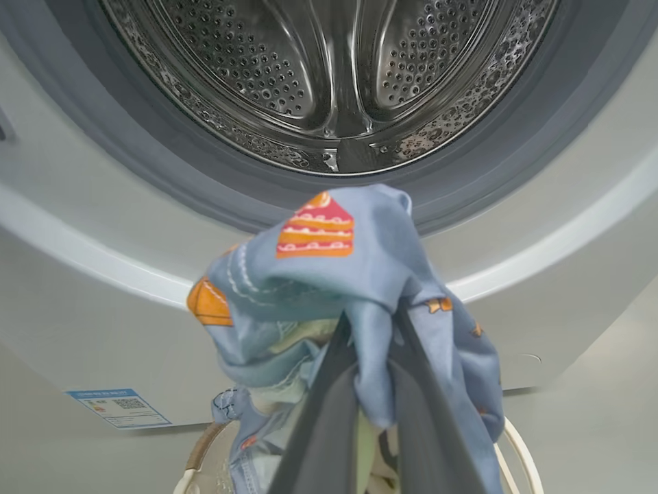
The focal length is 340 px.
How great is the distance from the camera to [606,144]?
0.215 metres

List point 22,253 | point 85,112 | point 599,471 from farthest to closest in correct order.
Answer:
point 599,471 → point 22,253 → point 85,112

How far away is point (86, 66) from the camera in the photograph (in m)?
0.179

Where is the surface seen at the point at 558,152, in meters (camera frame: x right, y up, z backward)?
(0.161, 0.067, -0.221)

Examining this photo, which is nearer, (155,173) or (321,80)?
(155,173)

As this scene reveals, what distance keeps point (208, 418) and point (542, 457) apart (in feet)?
1.355

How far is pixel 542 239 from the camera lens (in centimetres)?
26.7

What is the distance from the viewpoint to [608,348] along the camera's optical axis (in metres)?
0.493

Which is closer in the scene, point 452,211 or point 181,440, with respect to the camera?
point 452,211

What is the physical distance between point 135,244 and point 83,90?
4.24 inches

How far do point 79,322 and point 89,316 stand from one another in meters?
0.012

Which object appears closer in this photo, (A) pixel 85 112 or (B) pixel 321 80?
(A) pixel 85 112

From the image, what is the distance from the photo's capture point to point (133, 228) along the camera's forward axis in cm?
25.0

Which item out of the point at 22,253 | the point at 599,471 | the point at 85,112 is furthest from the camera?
the point at 599,471

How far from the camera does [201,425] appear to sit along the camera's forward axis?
44.9 cm

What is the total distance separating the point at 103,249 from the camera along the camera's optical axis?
0.820ft

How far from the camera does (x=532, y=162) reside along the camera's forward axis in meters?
0.226

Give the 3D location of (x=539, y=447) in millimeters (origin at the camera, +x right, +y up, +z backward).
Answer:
(265, -253, -402)

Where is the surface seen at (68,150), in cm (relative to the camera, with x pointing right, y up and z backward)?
(-15.1, 5.6, -20.9)

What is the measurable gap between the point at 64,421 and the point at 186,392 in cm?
21.2

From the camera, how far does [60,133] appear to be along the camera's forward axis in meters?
0.202

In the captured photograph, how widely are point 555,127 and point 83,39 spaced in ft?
0.900

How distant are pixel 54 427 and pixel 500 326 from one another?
21.84 inches
